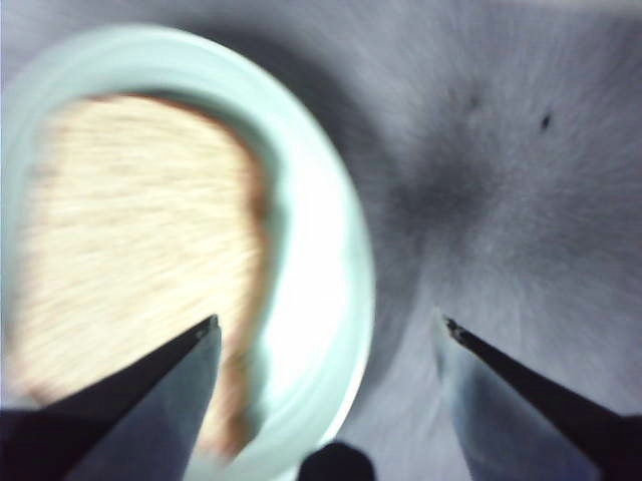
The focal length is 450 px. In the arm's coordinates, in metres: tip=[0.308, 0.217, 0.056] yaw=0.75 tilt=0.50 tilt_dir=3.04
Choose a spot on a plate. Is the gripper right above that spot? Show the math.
Plate: pixel (313, 343)
Going straight down, the gripper lands at: (365, 306)
Gap right in the picture ~ -0.023 m
Gap up in the picture ~ -0.016 m
Picture right, in the arm's axes = (cos(yaw), sin(yaw)) = (cos(0.75), sin(0.75)) = (0.732, 0.682)
Picture up, in the arm's axes = (-sin(yaw), cos(yaw)) = (-0.682, 0.732)
Move = gap right * picture right + gap up * picture up = -0.023 * (0.732, 0.682) + (-0.016) * (-0.682, 0.732) = (-0.006, -0.027) m
New position = tip + move = (0.308, 0.217) + (-0.006, -0.027) = (0.302, 0.190) m
Distance to move = sqrt((-0.006)**2 + (-0.027)**2) = 0.028 m
Lined up (within 0.02 m)? 0.028 >= 0.02, so no
